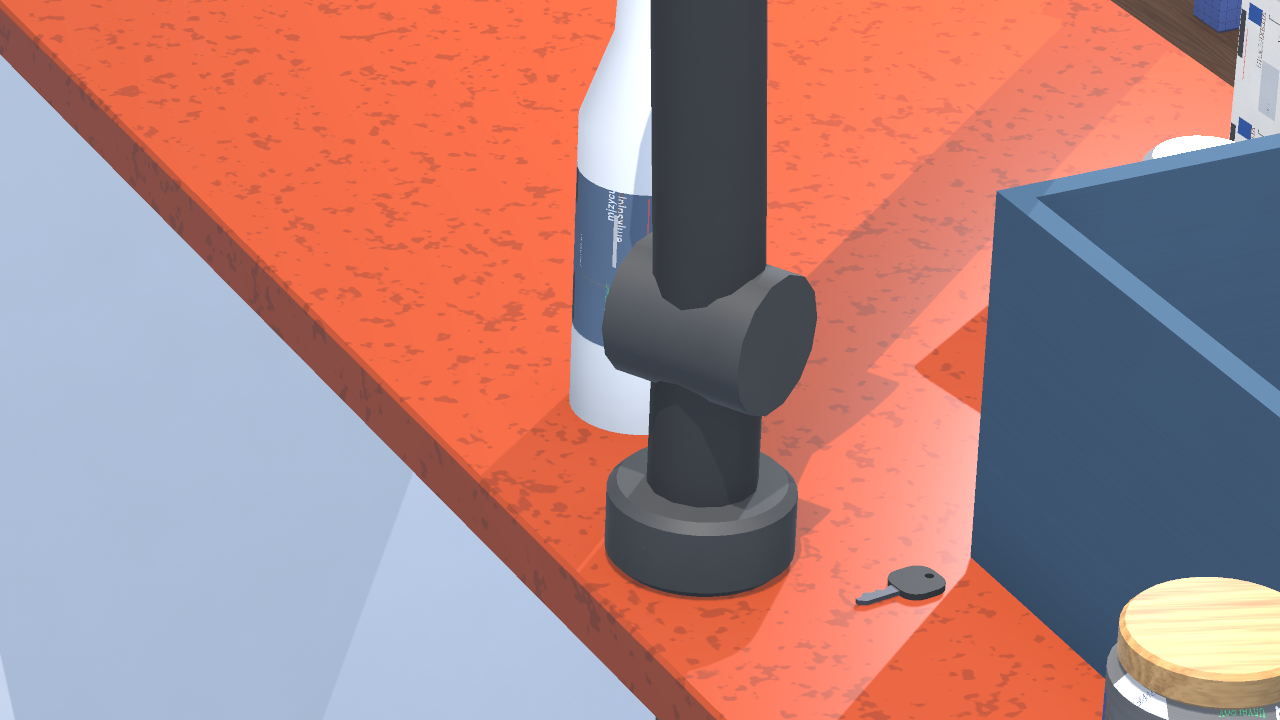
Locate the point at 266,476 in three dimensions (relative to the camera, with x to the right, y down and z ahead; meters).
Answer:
(-0.219, 0.068, 3.322)

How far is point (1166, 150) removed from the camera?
2403 mm

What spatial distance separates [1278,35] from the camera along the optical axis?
2.432m

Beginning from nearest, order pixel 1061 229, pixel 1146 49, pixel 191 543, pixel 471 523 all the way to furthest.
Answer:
pixel 1061 229 < pixel 471 523 < pixel 1146 49 < pixel 191 543

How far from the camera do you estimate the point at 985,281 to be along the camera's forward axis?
101.77 inches

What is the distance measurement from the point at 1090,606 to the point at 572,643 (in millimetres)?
1234

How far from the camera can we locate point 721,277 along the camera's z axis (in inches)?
89.28

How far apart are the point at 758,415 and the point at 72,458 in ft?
3.374

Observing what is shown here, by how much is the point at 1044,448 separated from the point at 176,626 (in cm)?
114.5

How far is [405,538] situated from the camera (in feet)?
11.124

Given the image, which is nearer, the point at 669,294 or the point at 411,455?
the point at 669,294

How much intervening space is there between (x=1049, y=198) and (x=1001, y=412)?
94mm

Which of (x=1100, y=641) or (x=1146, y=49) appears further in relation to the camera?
(x=1146, y=49)

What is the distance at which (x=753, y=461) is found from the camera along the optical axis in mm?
2323

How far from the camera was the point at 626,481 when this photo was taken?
7.663ft

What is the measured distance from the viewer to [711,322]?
7.451ft

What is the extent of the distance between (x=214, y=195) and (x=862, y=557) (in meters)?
0.432

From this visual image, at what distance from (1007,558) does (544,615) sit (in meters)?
1.157

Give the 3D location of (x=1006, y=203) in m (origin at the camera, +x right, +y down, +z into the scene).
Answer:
(0.147, -0.063, 2.276)

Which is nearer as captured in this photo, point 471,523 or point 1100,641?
point 1100,641

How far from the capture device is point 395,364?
249.4cm

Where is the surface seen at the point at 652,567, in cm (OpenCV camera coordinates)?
(0.5, 8.5, 231.9)

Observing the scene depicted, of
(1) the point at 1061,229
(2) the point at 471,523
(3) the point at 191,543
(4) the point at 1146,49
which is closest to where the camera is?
(1) the point at 1061,229
